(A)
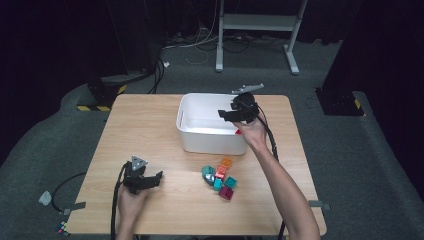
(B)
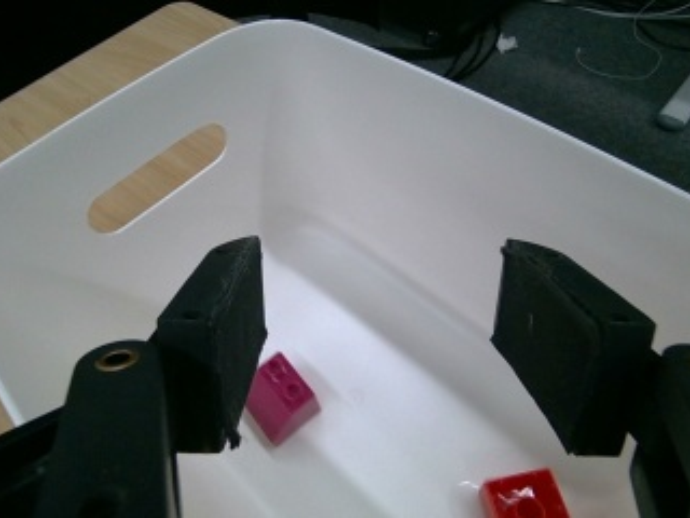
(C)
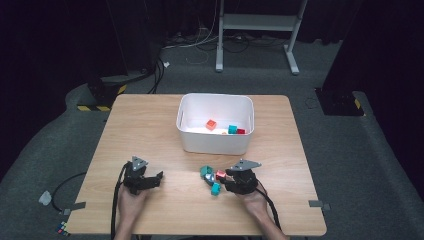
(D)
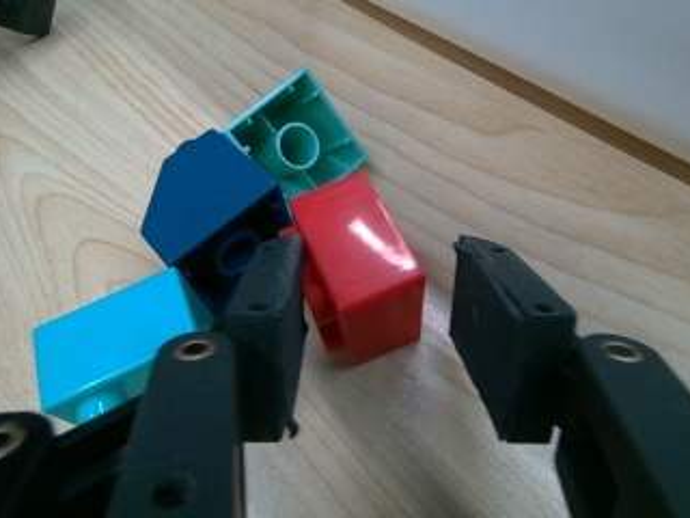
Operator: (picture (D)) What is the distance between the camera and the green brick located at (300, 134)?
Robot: 134mm or so.
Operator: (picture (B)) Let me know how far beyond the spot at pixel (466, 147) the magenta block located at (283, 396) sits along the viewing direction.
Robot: The magenta block located at (283, 396) is 38mm farther back.
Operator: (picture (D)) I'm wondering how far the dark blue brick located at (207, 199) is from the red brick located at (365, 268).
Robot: They're about 45mm apart.
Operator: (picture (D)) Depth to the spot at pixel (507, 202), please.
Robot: About 138mm.
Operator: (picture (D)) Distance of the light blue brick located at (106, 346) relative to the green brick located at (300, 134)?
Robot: I get 76mm.
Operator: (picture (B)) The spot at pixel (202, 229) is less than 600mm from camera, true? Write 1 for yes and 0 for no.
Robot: 1
